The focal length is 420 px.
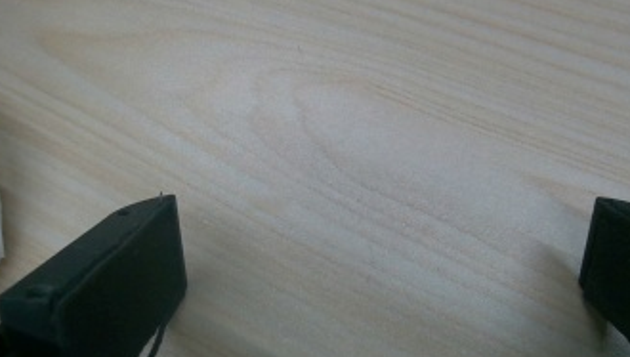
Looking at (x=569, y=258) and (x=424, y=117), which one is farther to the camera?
(x=424, y=117)

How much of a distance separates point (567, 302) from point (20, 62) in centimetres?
17.0

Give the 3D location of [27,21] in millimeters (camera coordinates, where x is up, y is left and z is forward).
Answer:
(52, 95, 145)

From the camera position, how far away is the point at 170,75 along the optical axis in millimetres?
130

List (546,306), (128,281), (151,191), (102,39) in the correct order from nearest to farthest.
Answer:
(128,281) → (546,306) → (151,191) → (102,39)

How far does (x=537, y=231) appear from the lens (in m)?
0.099

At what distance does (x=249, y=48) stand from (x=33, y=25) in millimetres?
74

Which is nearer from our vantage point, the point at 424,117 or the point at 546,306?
the point at 546,306

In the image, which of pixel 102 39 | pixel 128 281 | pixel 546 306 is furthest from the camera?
pixel 102 39

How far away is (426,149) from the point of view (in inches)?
4.41

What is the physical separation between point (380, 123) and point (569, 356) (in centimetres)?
7.3

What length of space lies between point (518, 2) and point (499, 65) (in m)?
0.031

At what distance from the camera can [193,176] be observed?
0.113 metres

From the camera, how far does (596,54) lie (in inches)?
4.92

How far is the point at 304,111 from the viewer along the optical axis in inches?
4.75

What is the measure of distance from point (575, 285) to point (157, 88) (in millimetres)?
125

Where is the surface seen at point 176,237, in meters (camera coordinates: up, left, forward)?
(-0.011, 0.026, 0.081)

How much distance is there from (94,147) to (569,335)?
12.9cm

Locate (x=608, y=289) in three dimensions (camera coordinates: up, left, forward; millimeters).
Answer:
(-21, -55, 74)

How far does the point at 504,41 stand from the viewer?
0.130 meters

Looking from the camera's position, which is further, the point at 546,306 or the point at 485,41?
the point at 485,41

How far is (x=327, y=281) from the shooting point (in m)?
0.097

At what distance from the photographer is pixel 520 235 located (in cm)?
9.9
